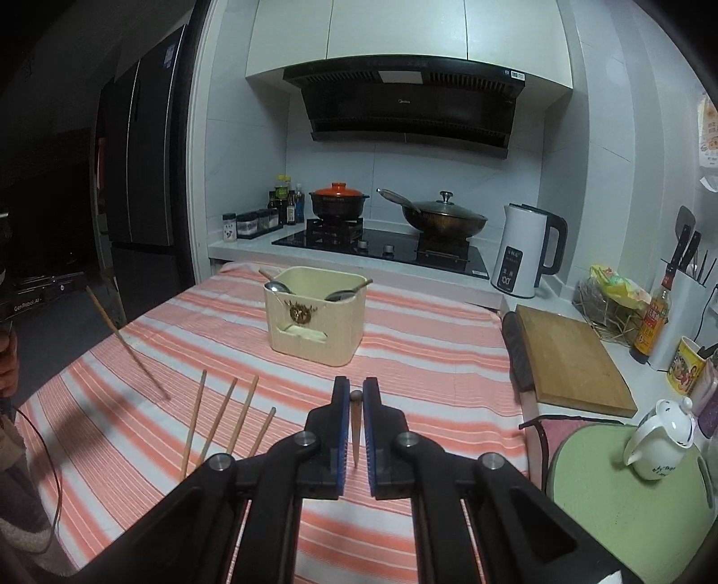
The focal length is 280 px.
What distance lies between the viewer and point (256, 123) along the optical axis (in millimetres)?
973

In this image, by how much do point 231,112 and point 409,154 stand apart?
80.2cm

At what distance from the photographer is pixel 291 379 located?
0.435 m

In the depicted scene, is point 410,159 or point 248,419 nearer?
point 248,419

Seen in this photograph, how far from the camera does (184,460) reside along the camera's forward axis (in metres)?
0.266

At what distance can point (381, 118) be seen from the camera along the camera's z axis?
939 mm

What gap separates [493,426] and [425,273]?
19.76 inches

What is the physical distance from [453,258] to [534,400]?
65.9 cm

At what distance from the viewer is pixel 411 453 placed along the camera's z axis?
0.232 ft

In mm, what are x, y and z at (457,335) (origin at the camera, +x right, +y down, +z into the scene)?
(225, 54, 576)

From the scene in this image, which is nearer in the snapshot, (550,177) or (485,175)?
(550,177)

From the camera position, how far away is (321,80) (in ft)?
2.633

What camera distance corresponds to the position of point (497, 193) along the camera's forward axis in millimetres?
1039

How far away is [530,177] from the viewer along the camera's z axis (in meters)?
0.945

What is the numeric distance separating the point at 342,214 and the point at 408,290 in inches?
18.07

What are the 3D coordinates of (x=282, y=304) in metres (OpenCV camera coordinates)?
(-0.118, -0.011, 0.445)

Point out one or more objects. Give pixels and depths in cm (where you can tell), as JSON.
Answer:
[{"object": "wooden cutting board", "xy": [571, 360], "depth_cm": 37.0}, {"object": "dark fridge", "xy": [135, 180], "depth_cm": 89.0}, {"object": "white teapot", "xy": [659, 440]}, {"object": "kettle", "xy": [525, 251], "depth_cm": 60.3}, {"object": "green board", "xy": [628, 504]}, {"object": "cream utensil holder", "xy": [314, 314], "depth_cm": 43.4}]

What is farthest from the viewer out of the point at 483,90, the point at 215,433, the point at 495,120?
the point at 495,120
